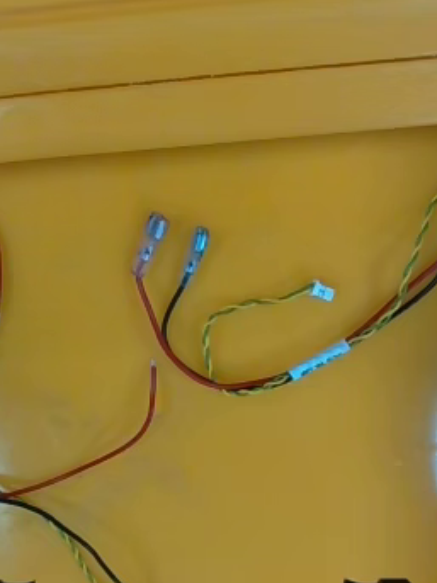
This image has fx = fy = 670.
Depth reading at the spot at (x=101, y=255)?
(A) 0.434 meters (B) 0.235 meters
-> B
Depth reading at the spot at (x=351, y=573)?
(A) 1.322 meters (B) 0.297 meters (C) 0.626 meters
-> B
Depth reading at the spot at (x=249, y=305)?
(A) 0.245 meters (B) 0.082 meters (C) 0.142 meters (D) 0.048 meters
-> A
